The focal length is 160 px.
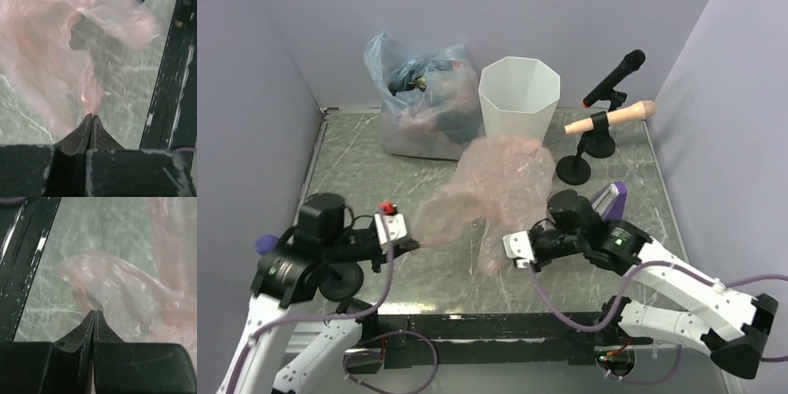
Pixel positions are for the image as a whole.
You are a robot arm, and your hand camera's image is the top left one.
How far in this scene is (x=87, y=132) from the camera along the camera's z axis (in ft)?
0.33

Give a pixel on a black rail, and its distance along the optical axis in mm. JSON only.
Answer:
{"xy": [170, 82], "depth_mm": 414}

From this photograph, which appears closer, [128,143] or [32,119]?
[128,143]

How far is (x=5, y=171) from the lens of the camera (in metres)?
0.03

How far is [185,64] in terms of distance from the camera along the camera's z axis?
419 millimetres

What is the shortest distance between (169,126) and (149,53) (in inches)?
8.01

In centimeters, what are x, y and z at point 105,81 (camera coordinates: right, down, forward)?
(1.9, -4.7, 44.2)

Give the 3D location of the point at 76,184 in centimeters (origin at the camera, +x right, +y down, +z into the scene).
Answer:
(-0.9, 3.3, 6.2)

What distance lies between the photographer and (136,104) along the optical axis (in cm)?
41.4

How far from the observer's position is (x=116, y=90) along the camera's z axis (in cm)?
43.1

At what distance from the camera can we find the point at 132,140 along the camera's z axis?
1.291 ft

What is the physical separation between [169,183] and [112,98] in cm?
39.9

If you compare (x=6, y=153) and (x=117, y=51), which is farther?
(x=117, y=51)

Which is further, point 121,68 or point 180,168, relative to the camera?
point 121,68

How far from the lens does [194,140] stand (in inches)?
14.59

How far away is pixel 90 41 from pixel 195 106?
33.7 centimetres

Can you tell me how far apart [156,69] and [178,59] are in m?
0.06

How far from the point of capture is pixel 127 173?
1.21 inches
